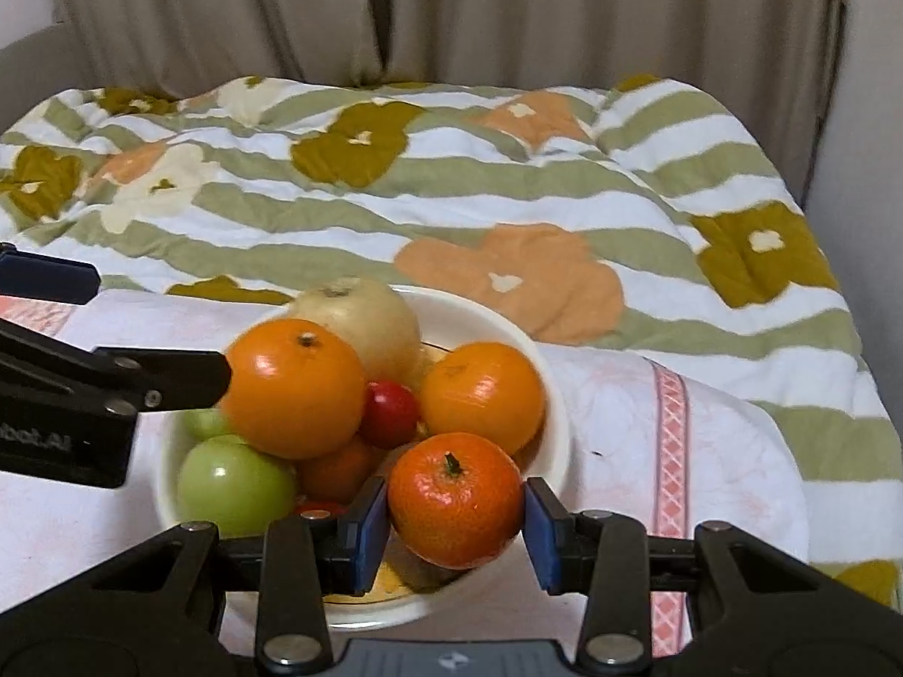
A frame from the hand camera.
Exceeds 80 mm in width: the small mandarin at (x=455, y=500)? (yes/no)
no
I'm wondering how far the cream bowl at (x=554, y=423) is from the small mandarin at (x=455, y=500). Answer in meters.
0.126 m
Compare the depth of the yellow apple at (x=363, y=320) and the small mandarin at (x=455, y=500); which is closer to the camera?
the small mandarin
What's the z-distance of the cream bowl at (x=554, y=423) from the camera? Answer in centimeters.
24.4 cm
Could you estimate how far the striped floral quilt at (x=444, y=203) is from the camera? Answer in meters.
0.768 m
